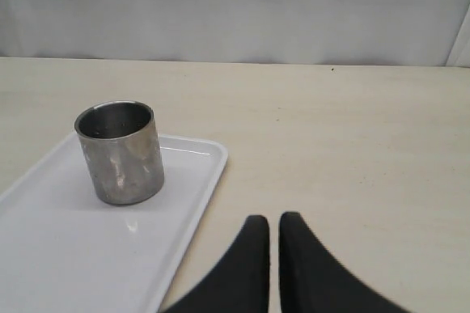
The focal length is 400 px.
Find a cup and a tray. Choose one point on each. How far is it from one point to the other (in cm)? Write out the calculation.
Cup: at (118, 152), depth ≈ 36.1 cm
Tray: at (74, 272), depth ≈ 33.1 cm
Gap in the image plane ≈ 10.2 cm
Depth gap = 36.1 − 33.1 = 3.0 cm
Straight-line distance = √(gap in the image plane² + depth gap²) = √(10.2² + 3.0²) = 10.6 cm
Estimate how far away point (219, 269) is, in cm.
8.3
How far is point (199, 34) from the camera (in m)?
0.70
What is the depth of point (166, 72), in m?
0.67
